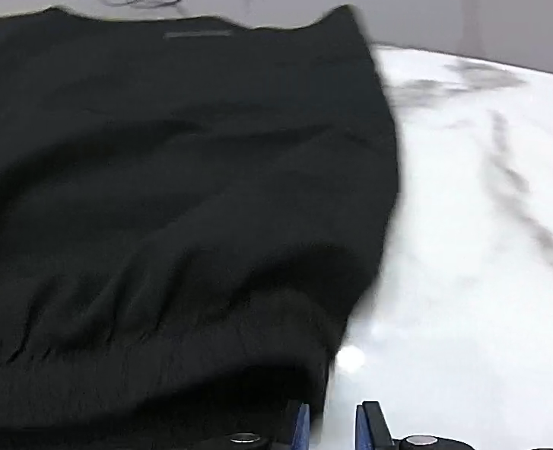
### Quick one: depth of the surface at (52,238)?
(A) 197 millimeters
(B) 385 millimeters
A

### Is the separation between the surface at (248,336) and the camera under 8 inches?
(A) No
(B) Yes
B

